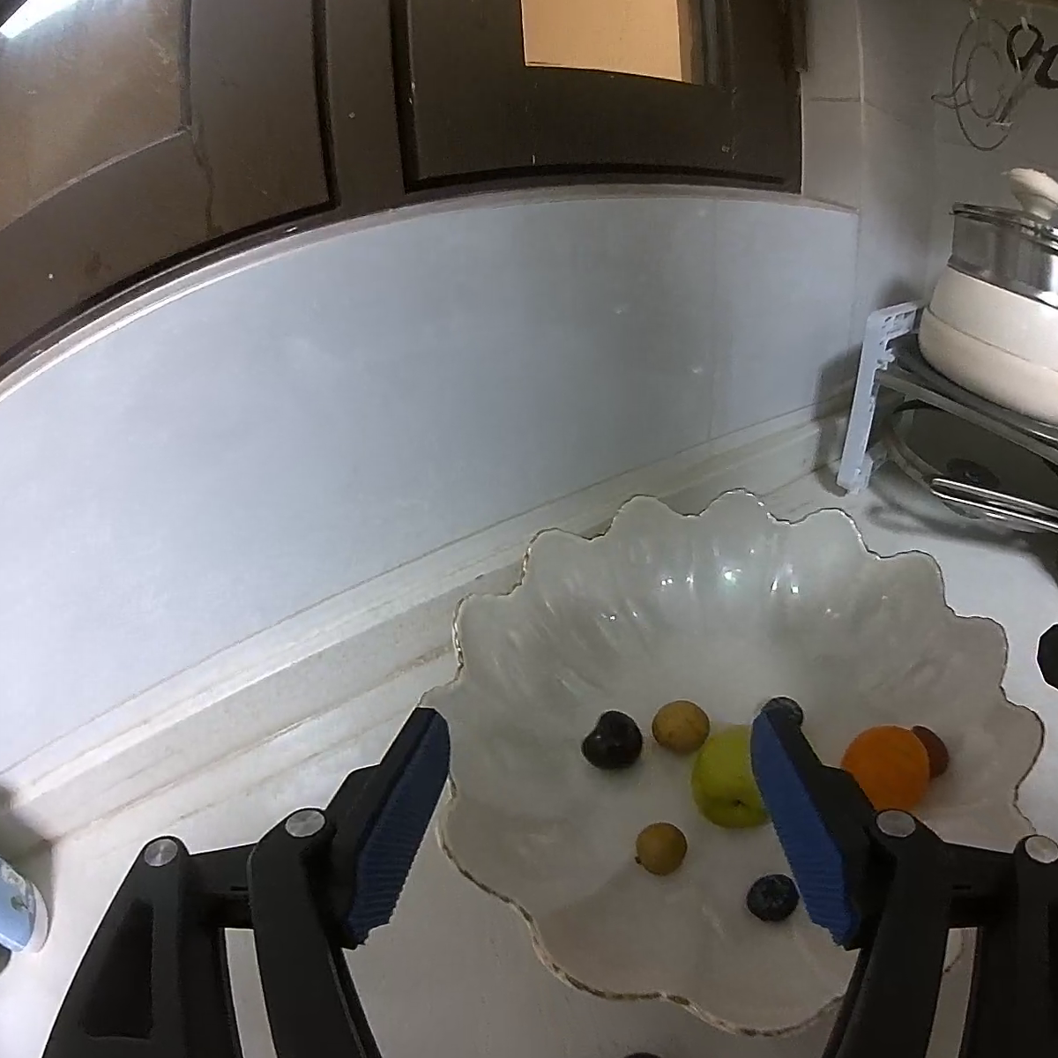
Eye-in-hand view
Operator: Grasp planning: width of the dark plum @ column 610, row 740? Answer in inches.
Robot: Around 1 in across.
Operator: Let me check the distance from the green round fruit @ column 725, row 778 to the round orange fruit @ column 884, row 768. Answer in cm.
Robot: Roughly 8 cm in a straight line.
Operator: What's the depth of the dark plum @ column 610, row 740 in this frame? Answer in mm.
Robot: 246 mm or so.
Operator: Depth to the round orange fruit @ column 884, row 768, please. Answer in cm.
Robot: Maybe 21 cm.
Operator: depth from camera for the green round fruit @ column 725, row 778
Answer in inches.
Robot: Roughly 8 in from the viewpoint.
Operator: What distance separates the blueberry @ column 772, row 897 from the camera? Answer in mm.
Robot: I'd estimate 188 mm.
